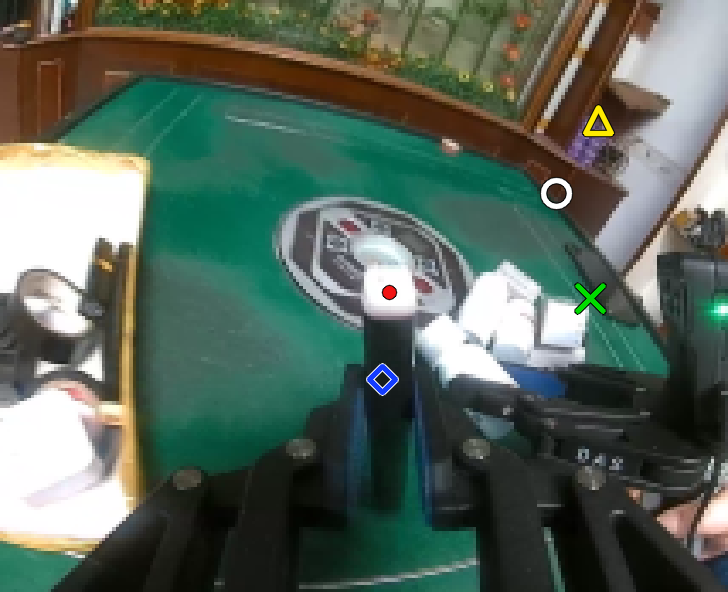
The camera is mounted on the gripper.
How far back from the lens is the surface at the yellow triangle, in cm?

approximately 125.8 centimetres

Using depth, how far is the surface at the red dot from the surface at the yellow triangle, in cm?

approximately 169.7 centimetres

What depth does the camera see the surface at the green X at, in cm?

approximately 44.7 centimetres

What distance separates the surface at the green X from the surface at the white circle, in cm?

approximately 120.2 centimetres

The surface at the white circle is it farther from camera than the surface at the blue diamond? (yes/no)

yes

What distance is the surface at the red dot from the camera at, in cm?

approximately 9.8 centimetres

